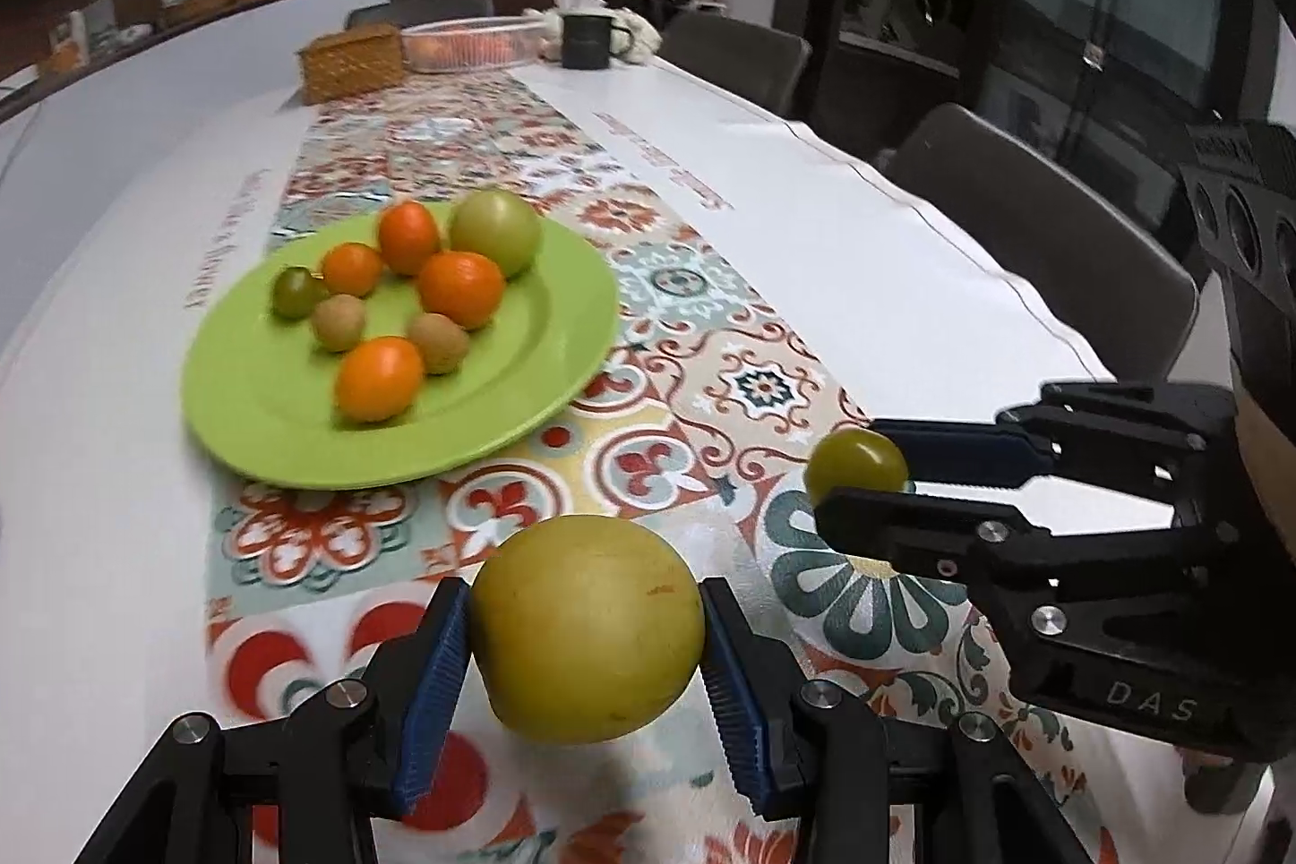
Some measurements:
the large yellow-green pear is the destination; in depth from the camera, the green plate @ 500,415 goes closer
Pushing the large yellow-green pear to the big green tomato @ 497,234 moves it, in depth from the camera, farther
Considering only the image's vertical axis, the way the green plate @ 500,415 lies from the large yellow-green pear is up.
Toward the large yellow-green pear, the big green tomato @ 497,234 must move in the image in this vertical direction: down.
